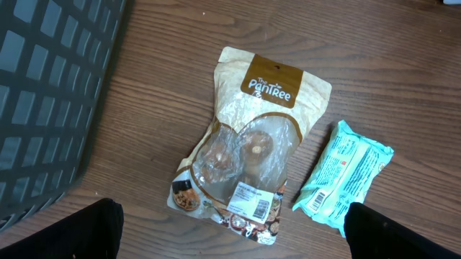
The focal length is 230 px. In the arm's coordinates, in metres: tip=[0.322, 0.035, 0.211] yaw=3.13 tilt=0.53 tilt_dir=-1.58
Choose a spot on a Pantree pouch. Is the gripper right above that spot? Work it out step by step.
Pantree pouch: pixel (248, 154)
Going straight down, the gripper lands at: (231, 169)
Error right in the picture ≈ 0.021 m
Error up in the picture ≈ 0.018 m
Picture right, in the arm's axes = (cos(yaw), sin(yaw)) = (cos(3.13), sin(3.13)) = (-1.000, 0.012)
Picture up, in the arm's axes = (-sin(yaw), cos(yaw)) = (-0.012, -1.000)
Move = error right × picture right + error up × picture up = 0.021 × (-1.000, 0.012) + 0.018 × (-0.012, -1.000) = (-0.021, -0.018) m
Goal = tip + move = (0.322, 0.035) + (-0.021, -0.018) = (0.301, 0.017) m
Distance to move = √((-0.021)² + (-0.018)²) = 0.028 m
Lined up (within 0.02 m)? 0.028 ≥ 0.02, so no
